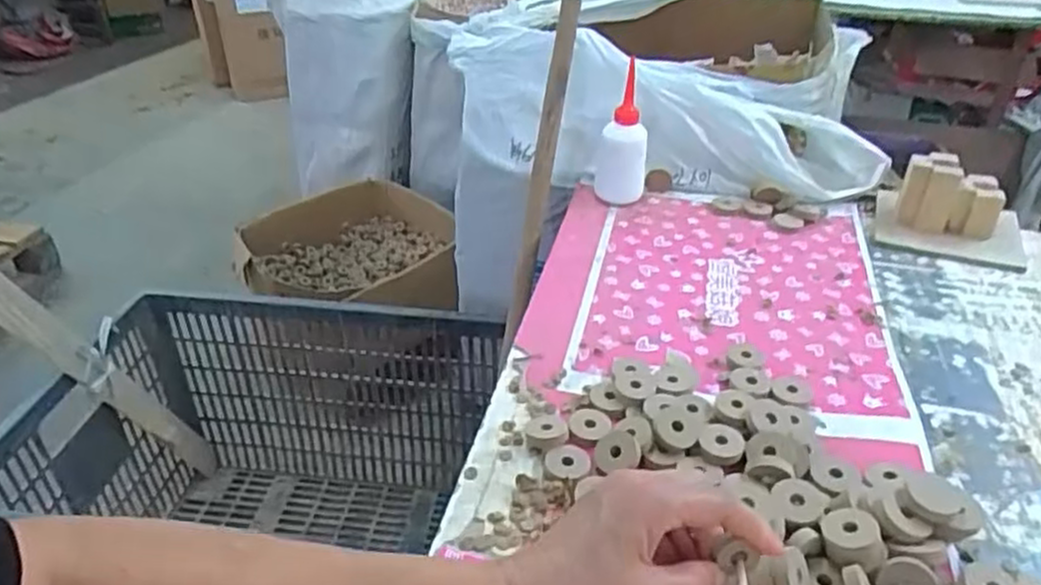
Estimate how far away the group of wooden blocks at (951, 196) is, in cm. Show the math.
Edge pixels: (898, 199), (1006, 199)
Real size ≈ 12.6 cm
Size in pixels = 1006 - 898 = 108 px
Focal length ≈ 730 px
Depth = focal length · real size / size in pixels = 730 · 12.6 / 108 = 85.2 cm
